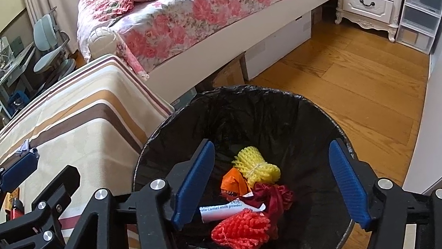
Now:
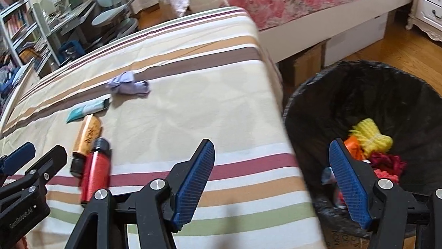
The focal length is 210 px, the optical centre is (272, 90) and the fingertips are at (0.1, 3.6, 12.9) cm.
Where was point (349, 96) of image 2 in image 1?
[220, 127]
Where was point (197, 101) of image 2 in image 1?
[59, 164]
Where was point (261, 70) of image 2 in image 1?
[98, 129]
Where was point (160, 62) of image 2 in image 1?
[47, 126]
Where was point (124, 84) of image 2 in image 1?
[24, 152]
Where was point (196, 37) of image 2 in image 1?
[72, 96]
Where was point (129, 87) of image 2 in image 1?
[27, 155]
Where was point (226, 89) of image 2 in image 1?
[74, 152]
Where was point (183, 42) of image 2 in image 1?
[64, 103]
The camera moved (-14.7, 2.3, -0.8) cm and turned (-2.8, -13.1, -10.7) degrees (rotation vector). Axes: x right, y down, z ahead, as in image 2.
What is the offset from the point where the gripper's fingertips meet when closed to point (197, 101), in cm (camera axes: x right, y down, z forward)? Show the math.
Same point in image 1: (59, 164)
Lens distortion: too large to triangulate
Depth by eye ≈ 19.8 cm
Right of the camera ≈ -7.4 cm
Down from the camera ≈ 1.1 cm
From the fingertips = (right, down, depth) - fingertips = (-7.4, 1.1, 19.8) - (0.1, 3.6, 12.9) = (-7.5, -2.5, 6.9) cm
Would closing now pinch that exact spot? no
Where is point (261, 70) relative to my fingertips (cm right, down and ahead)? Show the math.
Same point in image 1: (98, 129)
Lens distortion: too large to triangulate
Depth by eye ≈ 22.9 cm
Right of the camera = (x - centre x) × depth / focal length = (261 - 272) × 22.9 / 210 = -1.2 cm
Down from the camera = (y - centre y) × depth / focal length = (70 - 90) × 22.9 / 210 = -2.2 cm
From the fingertips = (right, down, depth) - fingertips = (-1.2, -2.2, 22.9) - (0.1, 3.6, 12.9) = (-1.3, -5.8, 10.0) cm
Would closing now pinch that exact spot? no
